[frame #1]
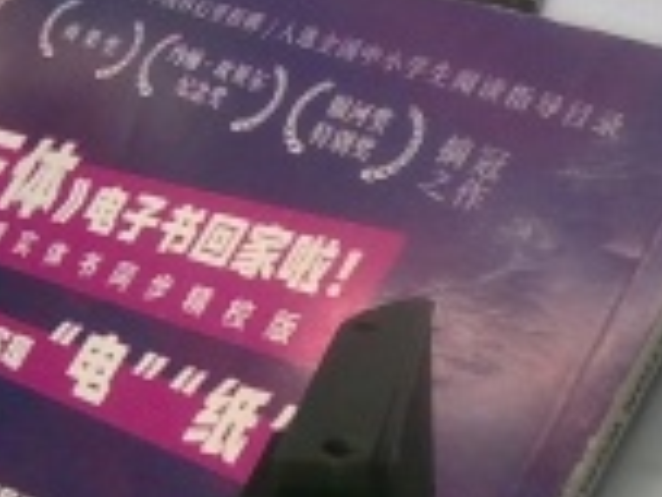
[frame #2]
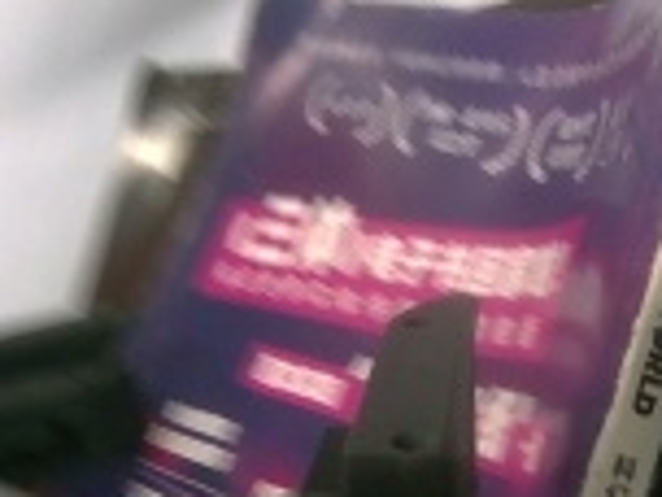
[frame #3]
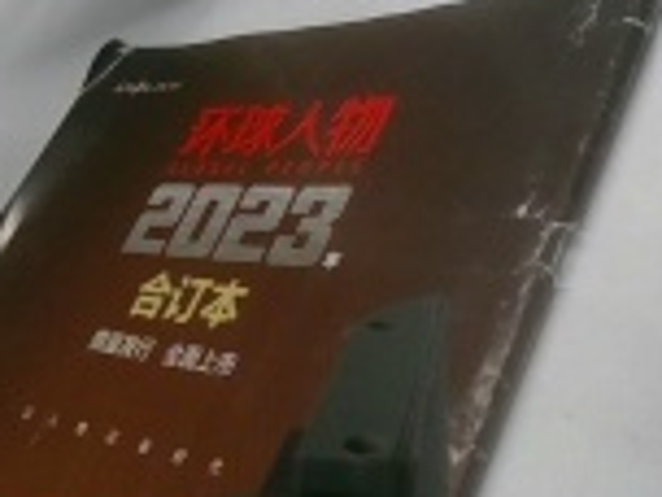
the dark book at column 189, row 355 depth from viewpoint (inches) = 9.2
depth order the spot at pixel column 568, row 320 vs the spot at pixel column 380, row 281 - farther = spot at pixel column 380, row 281
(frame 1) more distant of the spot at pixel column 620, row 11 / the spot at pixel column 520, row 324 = spot at pixel column 620, row 11
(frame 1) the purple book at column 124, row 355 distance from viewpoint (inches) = 7.0
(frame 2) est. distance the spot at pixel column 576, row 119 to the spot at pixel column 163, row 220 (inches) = 5.8
